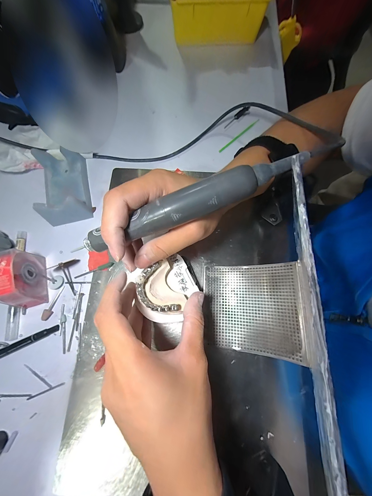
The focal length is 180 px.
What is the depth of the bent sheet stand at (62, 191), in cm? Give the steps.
Edge pixels: (61, 146), (61, 225)
Real size ~ 11.3 cm
Size in the image = 225 - 146 = 79 px
Depth = focal length * real size / size in the image = 180 * 11.3 / 79 = 25.7 cm
